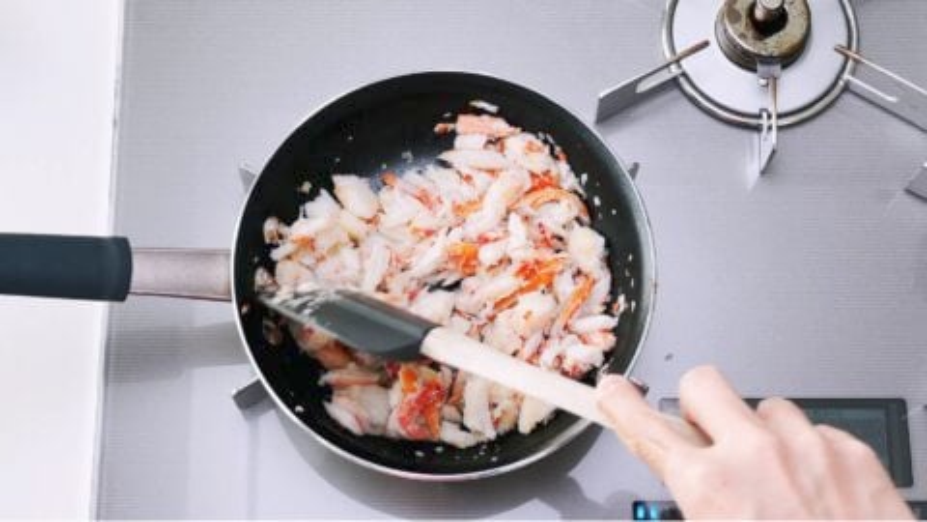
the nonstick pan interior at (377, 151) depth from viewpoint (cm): 101.7
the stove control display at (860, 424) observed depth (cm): 98.6
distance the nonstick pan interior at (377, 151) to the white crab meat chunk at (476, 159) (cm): 6.3
